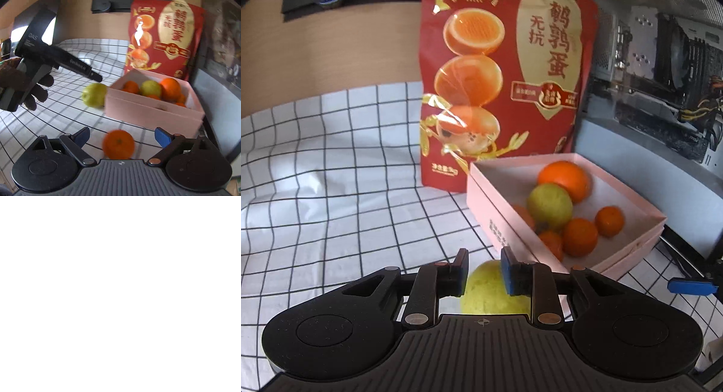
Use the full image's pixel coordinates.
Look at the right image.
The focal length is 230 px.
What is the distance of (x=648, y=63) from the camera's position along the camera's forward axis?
217mm

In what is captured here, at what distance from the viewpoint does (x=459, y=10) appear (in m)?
0.21

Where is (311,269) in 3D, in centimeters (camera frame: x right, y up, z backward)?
(-19.3, -8.0, -19.0)

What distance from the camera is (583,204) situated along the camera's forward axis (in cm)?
34.2

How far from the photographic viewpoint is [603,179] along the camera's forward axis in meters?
0.32

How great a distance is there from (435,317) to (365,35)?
1.199 ft

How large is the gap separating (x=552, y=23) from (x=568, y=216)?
266mm

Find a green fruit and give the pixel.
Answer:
(490, 292)

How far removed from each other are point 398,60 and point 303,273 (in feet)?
1.05

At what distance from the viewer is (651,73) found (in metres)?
0.22

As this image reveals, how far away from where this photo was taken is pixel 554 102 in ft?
0.96

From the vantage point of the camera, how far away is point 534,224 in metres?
0.25

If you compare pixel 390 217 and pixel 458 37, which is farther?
pixel 390 217

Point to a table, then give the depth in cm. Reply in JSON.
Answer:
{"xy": [330, 211], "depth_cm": 26.2}

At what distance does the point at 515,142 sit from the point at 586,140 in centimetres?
16.0

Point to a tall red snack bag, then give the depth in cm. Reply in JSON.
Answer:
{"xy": [506, 90], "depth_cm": 27.0}

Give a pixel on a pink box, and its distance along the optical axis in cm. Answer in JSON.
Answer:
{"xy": [500, 216], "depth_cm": 22.7}

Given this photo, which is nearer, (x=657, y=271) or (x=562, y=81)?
(x=657, y=271)

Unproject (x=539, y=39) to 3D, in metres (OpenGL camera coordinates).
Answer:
(0.077, 0.214, -0.242)

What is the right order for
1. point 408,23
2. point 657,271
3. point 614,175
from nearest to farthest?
1. point 657,271
2. point 408,23
3. point 614,175

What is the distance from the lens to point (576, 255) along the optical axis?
0.24 metres
